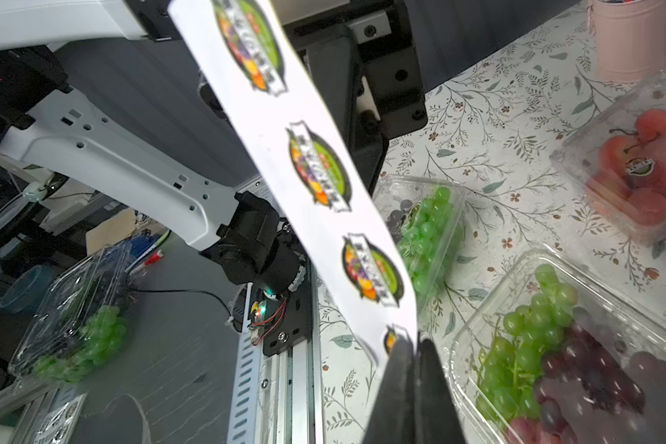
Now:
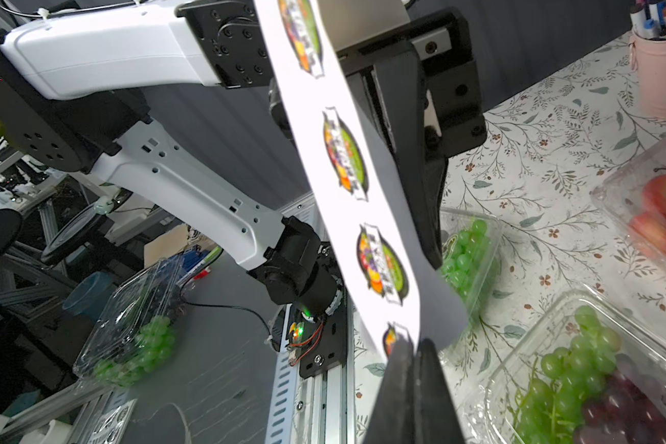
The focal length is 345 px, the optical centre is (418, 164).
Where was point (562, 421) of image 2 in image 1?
[524, 374]
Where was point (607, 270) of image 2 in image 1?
[566, 230]
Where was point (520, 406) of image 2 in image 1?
[484, 364]
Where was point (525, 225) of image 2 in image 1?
[488, 191]
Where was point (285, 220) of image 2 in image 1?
[238, 196]
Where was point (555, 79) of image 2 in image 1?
[516, 46]
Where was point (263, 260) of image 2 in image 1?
[217, 238]
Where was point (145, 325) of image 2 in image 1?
[90, 316]
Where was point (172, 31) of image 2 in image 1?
out of view
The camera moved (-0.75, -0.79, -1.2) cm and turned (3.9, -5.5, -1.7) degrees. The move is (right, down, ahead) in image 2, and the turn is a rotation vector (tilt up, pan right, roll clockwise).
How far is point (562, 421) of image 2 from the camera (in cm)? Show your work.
Match in image 1: (524, 374)
Lens distortion: small, but non-square pixels can throw off triangulation
Depth ≈ 27.7 cm
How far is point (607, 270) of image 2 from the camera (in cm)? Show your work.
Match in image 1: (566, 230)
Lens distortion: small
With the camera's turn undone = (566, 230) rotated by (-3.9, 5.5, 1.7) degrees = (607, 264)
Disparity in y = 264 - 270 = -6 px, too small to triangulate
Depth ≈ 37.7 cm
